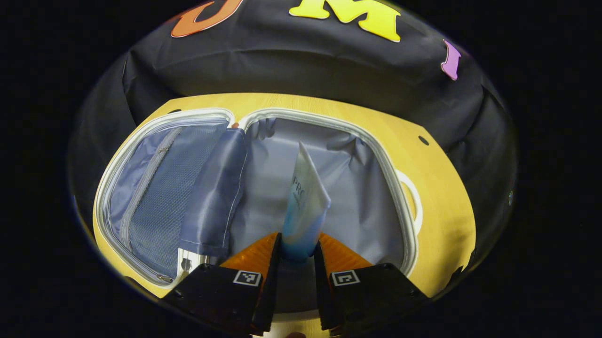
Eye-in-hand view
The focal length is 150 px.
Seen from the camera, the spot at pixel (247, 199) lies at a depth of 18.4 cm.
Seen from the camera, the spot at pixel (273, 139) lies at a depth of 26.2 cm.
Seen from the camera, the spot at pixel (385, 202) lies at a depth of 17.5 cm.
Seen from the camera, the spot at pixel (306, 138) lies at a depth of 26.8 cm.
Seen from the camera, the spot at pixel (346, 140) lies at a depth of 26.2 cm.
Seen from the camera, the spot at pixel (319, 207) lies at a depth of 8.6 cm.
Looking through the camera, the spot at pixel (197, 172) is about 14.8 cm away.
